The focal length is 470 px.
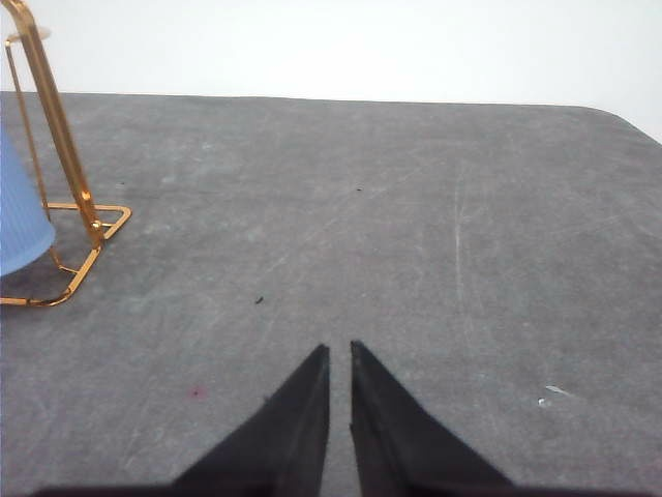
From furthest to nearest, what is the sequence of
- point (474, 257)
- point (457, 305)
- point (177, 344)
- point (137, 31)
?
point (137, 31) → point (474, 257) → point (457, 305) → point (177, 344)

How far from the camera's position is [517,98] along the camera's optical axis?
0.670m

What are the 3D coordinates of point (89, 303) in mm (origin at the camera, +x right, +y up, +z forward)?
(-162, -37, 305)

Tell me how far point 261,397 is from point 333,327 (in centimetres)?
6.6

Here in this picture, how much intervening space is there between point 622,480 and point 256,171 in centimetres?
38.8

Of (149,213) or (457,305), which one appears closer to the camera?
(457,305)

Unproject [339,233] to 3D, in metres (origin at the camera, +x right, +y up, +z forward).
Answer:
(0.000, 0.011, 0.386)

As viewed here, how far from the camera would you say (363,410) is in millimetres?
94

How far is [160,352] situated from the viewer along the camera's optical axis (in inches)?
10.71

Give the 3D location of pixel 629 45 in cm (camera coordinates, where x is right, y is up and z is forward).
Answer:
(38.4, 26.8, 62.1)

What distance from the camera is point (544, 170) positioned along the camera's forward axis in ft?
1.650

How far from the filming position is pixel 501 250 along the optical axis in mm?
372

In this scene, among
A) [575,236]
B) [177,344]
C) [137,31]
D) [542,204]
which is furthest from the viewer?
[137,31]

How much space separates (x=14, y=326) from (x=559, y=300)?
0.350 m

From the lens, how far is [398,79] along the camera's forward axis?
0.661m

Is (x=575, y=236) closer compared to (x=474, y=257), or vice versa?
(x=474, y=257)

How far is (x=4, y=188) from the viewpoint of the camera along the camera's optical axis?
0.257 meters

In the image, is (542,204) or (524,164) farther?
(524,164)

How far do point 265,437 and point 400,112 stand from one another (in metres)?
0.624

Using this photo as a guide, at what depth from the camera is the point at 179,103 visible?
2.149 ft

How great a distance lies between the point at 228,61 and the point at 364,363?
25.05 inches

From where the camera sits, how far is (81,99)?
65.5 centimetres

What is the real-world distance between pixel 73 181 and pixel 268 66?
0.406m
